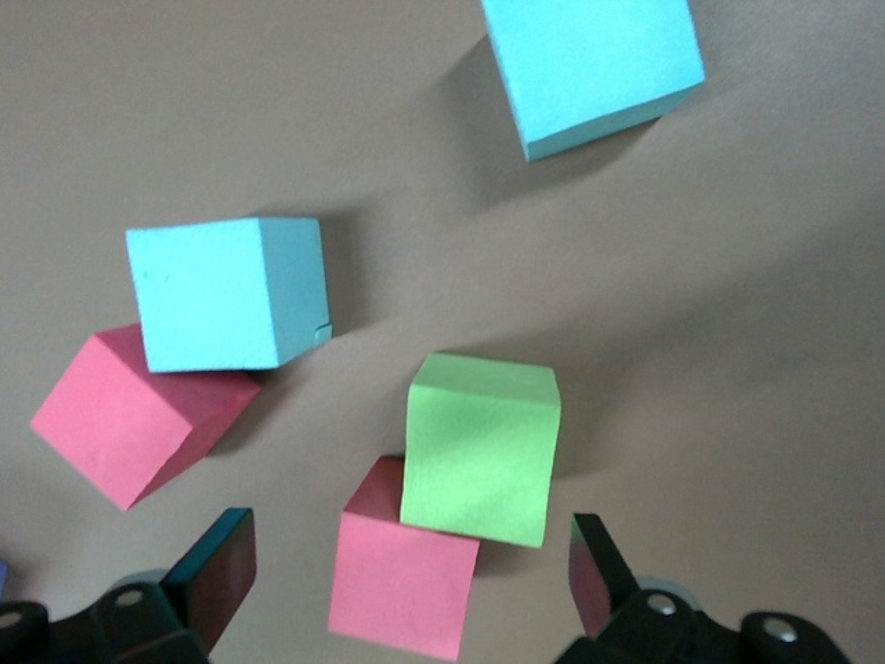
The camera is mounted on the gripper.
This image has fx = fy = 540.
gripper advance needed to reach the green block near (x=484, y=415) - 5 cm
TCP correction for the pink block near (x=404, y=577) - 1 cm left, 5 cm down
the pink block near (x=404, y=577) forward offset from the fingertips along the gripper's pointing direction - 6 cm
claw alignment to the green block near (x=484, y=415) - 2 cm right, 3 cm up
